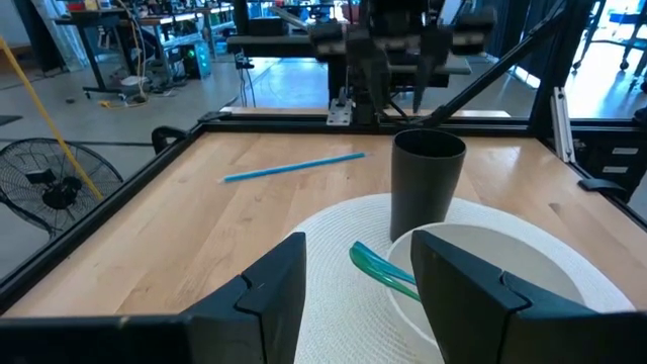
Operator: aligned with the teal handle @ (362, 262) within 4 centimetres? Answer yes or no.
Robot: no
Operator: Distance from the end of the fingers to the black cup @ (426, 190), please.
Robot: 24.4 centimetres
Operator: how far in front of the tool tip is the teal handle @ (362, 262), along the approach
Robot: 12.1 centimetres
